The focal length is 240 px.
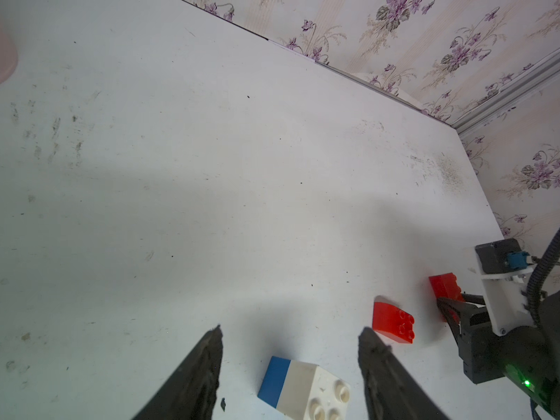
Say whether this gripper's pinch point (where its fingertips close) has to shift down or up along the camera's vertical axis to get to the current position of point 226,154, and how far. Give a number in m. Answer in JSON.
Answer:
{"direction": "up", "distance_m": 0.112}

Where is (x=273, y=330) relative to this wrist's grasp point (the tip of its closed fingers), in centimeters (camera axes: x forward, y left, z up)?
(13.8, 1.1, -6.2)

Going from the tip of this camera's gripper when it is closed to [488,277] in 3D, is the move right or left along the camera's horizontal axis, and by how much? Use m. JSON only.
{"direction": "right", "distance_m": 0.222}

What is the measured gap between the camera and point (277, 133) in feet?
1.100

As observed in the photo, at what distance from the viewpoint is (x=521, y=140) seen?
0.592 meters

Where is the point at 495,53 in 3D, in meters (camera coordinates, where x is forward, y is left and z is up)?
(0.524, -0.509, 0.346)

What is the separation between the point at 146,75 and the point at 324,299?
317 millimetres

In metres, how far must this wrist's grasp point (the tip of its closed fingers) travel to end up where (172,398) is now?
0.046

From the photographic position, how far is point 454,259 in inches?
16.55

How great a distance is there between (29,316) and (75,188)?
9.3cm

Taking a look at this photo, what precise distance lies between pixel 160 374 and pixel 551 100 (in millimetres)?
921

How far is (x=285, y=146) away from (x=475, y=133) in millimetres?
702

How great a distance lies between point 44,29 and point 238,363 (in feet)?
1.173

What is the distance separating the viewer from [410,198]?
42.8 centimetres

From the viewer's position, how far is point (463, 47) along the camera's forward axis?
1.673 ft

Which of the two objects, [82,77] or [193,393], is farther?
[82,77]

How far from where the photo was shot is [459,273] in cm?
41.2

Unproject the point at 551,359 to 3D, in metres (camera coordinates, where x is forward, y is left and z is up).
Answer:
(0.203, -0.248, -0.128)

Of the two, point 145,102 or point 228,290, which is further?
point 145,102

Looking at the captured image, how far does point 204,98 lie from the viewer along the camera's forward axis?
0.302 metres

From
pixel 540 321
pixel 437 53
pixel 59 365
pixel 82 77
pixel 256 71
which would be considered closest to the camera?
pixel 59 365

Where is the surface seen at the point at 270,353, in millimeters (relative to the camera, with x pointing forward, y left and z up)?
(226, 9, -128)

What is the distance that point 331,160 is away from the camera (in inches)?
14.45

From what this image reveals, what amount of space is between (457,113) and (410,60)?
0.944 ft

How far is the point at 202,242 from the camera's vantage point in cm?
23.6

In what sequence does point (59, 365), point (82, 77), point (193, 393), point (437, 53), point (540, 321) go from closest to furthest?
point (193, 393)
point (59, 365)
point (540, 321)
point (82, 77)
point (437, 53)

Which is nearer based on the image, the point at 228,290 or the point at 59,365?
the point at 59,365
